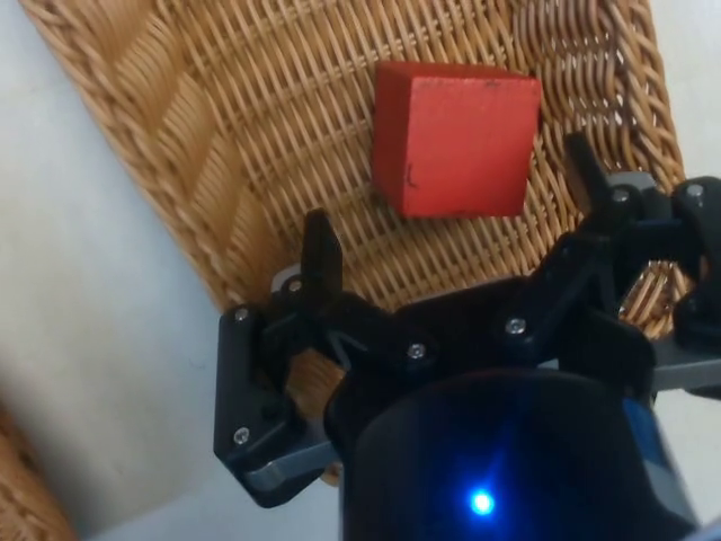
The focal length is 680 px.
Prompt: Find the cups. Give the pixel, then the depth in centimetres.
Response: no cups visible

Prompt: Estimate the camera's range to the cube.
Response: approx. 24.7 cm

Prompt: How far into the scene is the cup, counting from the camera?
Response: cup not found

